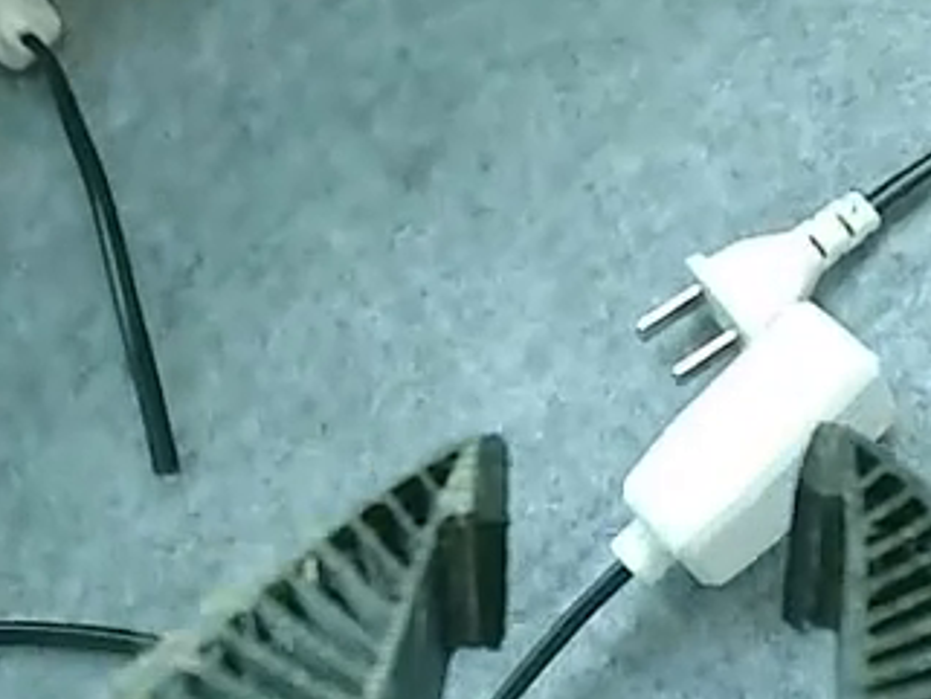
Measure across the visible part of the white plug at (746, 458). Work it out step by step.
True size ≈ 5.7 cm
Endpoints: (634, 574), (859, 343)
Apparent size = √((859 − 634)² + (574 − 343)²) = 322 px
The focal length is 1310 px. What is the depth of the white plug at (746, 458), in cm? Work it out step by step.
Depth = focal length × true size ÷ apparent size = 1310 × 5.7 ÷ 322 = 23.2 cm
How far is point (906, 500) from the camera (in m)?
0.111
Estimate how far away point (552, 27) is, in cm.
31.0
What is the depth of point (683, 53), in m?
0.297
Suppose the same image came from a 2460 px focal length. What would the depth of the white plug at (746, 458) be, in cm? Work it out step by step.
Depth = focal length × true size ÷ apparent size = 2460 × 5.7 ÷ 322 = 43.5 cm
